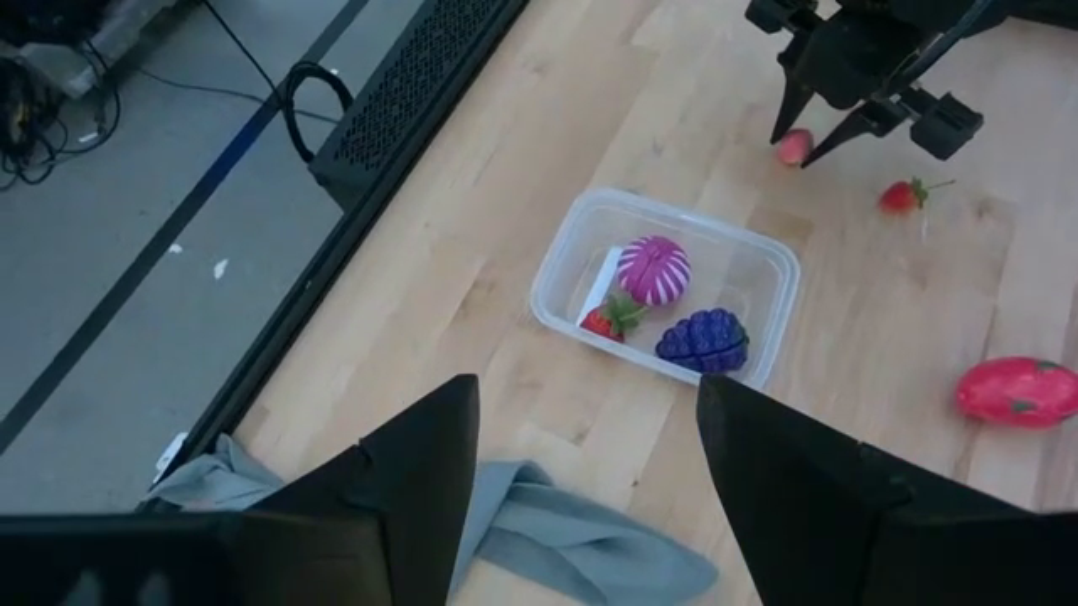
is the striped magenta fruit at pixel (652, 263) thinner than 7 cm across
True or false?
True.

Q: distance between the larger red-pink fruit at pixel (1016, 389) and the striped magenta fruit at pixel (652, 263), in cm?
24.4 cm.

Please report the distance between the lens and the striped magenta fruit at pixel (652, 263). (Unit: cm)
40.3 cm.

